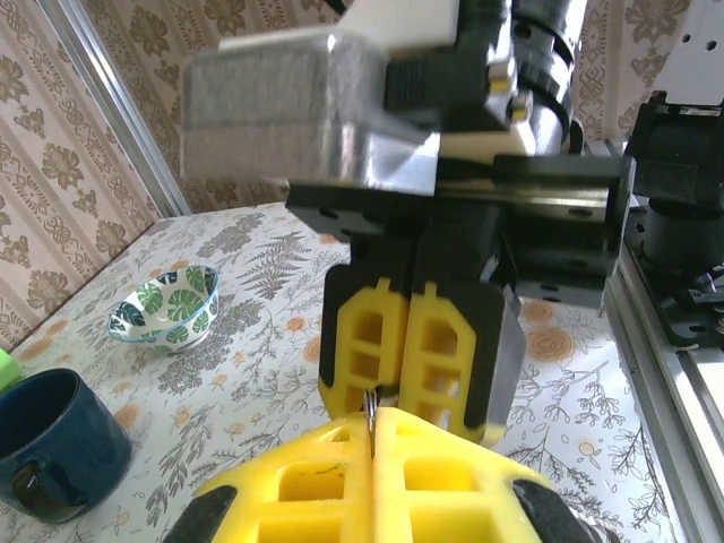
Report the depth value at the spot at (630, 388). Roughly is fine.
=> 31 centimeters.
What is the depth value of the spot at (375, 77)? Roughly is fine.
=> 7 centimeters.
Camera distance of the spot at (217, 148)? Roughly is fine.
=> 8 centimeters.
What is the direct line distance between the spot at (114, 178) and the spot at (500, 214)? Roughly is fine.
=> 81 centimeters.
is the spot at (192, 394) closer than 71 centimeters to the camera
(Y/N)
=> Y.
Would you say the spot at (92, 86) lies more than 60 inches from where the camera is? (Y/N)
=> N.
